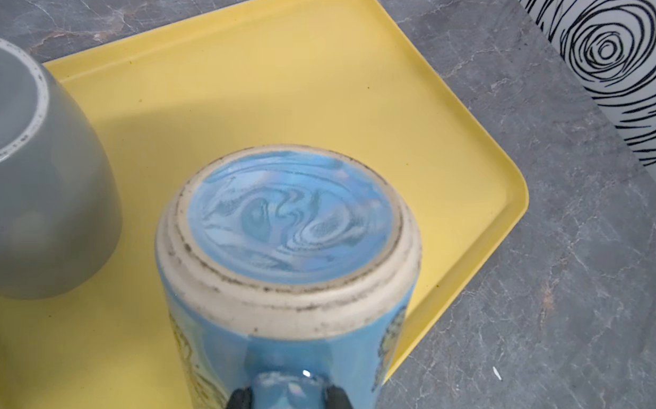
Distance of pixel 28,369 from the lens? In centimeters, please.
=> 15.7 centimeters
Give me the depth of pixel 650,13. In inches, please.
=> 18.1 inches
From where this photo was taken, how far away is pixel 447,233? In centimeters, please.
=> 29.4 centimeters
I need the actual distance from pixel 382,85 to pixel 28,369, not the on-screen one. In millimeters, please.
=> 313 millimeters
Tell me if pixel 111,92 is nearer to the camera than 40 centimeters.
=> yep
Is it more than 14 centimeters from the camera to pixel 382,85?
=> yep
